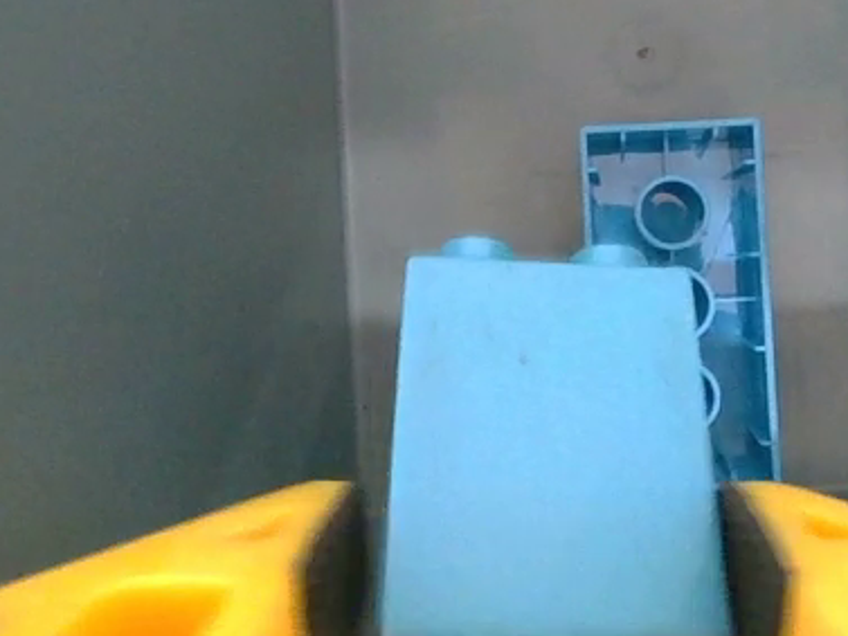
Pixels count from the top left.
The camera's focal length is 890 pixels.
How far should the hand move laterally to line up with the blue lego seen at (552,529)?
Maybe 0.1 centimetres to the right.
Along the gripper frame's vertical axis, how far is the blue lego seen at (552,529) from where the gripper points?
Target offset 0.2 centimetres up.
Could you estimate how far the blue lego seen at (552,529) is from the camera?
The blue lego seen at (552,529) sits about 9.1 centimetres away.
